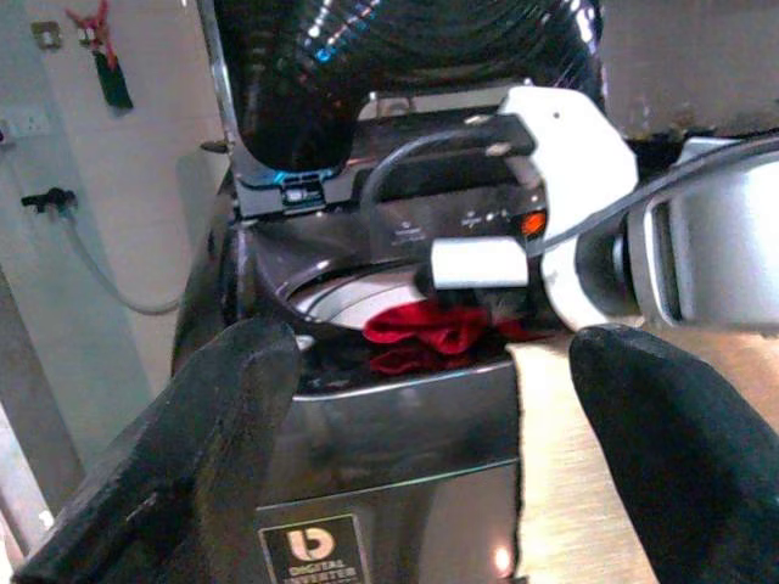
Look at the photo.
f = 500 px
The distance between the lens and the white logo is 10 inches.
